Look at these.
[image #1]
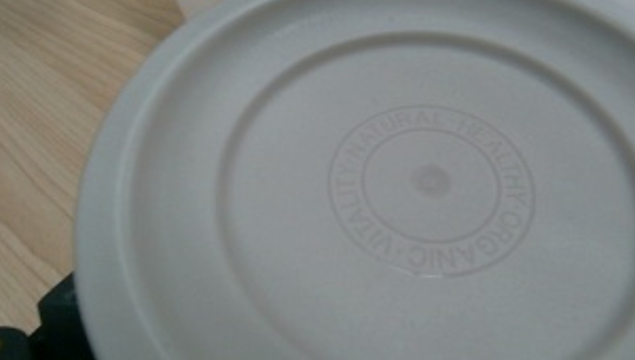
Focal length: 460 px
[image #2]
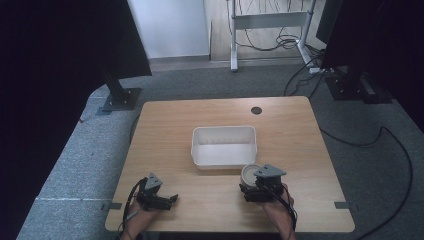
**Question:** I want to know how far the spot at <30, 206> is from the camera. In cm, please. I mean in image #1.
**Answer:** Measured from the camera, the spot at <30, 206> is 20.5 cm away.

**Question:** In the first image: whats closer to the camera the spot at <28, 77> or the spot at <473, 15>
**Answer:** Out of the spot at <28, 77> and the spot at <473, 15>, closest to the camera is the spot at <473, 15>.

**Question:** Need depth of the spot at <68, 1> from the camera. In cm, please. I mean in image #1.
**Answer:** The spot at <68, 1> has a depth from the camera of 29.8 cm.

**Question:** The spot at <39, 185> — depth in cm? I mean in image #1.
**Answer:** The spot at <39, 185> has a depth from the camera of 21.2 cm.

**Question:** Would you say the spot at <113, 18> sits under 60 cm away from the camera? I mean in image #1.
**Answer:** yes

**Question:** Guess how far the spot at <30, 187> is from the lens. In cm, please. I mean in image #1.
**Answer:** The range from the camera to the spot at <30, 187> is 21.2 cm.

